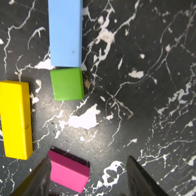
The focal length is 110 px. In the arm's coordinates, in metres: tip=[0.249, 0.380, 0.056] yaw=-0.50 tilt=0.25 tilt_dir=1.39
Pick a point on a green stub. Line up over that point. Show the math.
Green stub: pixel (67, 84)
Going straight down, the gripper lands at: (92, 134)
Gap right in the image ≈ -0.026 m
Gap up in the image ≈ 0.060 m
Image right, in the arm's axes = (cos(yaw), sin(yaw)) = (cos(-0.50), sin(-0.50)) = (0.878, -0.479)
Image up, in the arm's axes = (-sin(yaw), cos(yaw)) = (0.479, 0.878)
Move = gap right · image right + gap up · image up = -0.026 · (0.878, -0.479) + 0.060 · (0.479, 0.878) = (0.006, 0.065) m
Goal = tip + move = (0.249, 0.380) + (0.006, 0.065) = (0.255, 0.445) m
Distance to move = √(0.006² + 0.065²) = 0.065 m
Lined up before the move (within 0.02 m)? 0.065 ≥ 0.02, so no
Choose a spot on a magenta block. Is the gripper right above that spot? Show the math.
Magenta block: pixel (69, 171)
Going straight down, the gripper lands at: (92, 134)
Gap right in the image ≈ -0.028 m
Gap up in the image ≈ -0.041 m
Image right, in the arm's axes = (cos(yaw), sin(yaw)) = (cos(-0.50), sin(-0.50)) = (0.878, -0.479)
Image up, in the arm's axes = (-sin(yaw), cos(yaw)) = (0.479, 0.878)
Move = gap right · image right + gap up · image up = -0.028 · (0.878, -0.479) + (-0.041) · (0.479, 0.878) = (-0.044, -0.023) m
Goal = tip + move = (0.249, 0.380) + (-0.044, -0.023) = (0.205, 0.357) m
Distance to move = √((-0.044)² + (-0.023)²) = 0.050 m
Lined up (within 0.02 m)? 0.050 ≥ 0.02, so no
